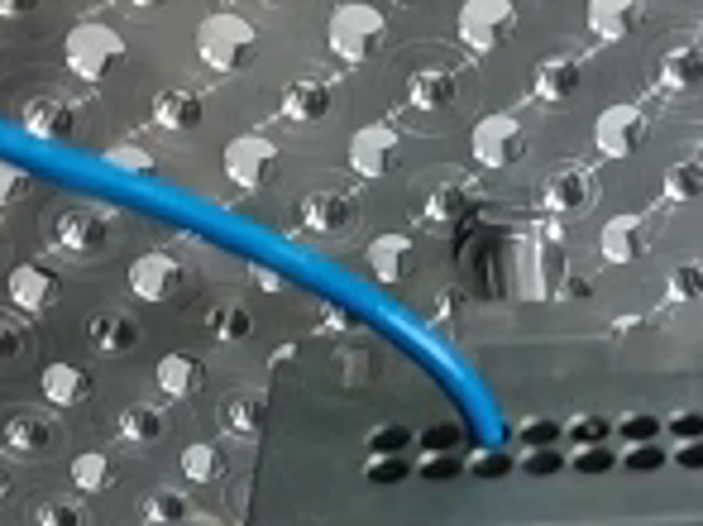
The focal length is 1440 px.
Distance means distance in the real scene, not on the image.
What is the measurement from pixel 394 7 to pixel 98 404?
92 mm

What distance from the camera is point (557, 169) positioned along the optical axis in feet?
0.773

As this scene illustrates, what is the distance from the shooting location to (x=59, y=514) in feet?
0.914

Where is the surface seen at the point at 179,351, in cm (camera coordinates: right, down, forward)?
(-3.0, 1.6, 25.8)

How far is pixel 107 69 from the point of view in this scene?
232 millimetres

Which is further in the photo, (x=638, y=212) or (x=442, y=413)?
(x=638, y=212)

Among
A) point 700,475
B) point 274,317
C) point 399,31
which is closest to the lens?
point 700,475

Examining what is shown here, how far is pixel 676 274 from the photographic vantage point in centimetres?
24.5

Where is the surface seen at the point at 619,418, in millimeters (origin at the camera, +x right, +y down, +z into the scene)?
(23, 13, 120)

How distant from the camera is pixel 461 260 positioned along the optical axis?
243mm

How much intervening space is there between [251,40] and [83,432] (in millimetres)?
83

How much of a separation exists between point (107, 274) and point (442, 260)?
5.6cm

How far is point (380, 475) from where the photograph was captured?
12.1 centimetres

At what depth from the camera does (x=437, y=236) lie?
9.58 inches

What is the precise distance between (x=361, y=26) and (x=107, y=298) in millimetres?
66

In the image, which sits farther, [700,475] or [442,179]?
[442,179]

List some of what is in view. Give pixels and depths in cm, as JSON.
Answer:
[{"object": "connector", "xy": [542, 480], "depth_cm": 11.7}]

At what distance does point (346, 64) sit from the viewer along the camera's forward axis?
0.229 metres
